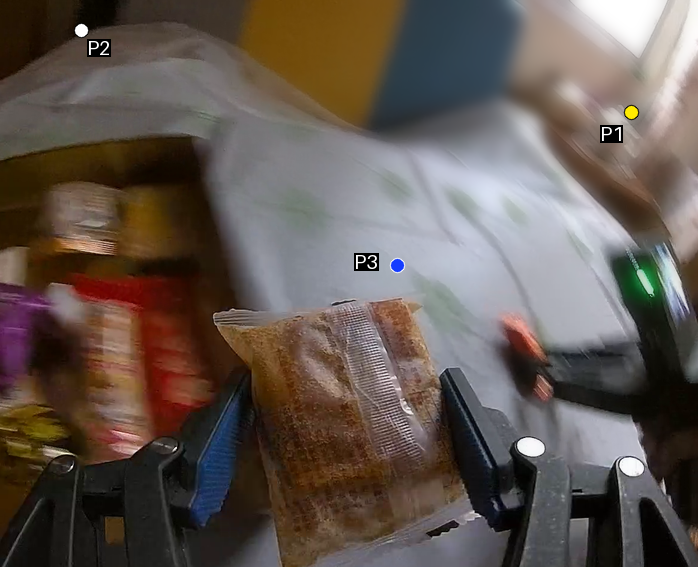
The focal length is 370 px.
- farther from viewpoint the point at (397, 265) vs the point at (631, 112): the point at (631, 112)
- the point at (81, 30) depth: 65.5cm
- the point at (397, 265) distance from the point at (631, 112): 170.9cm
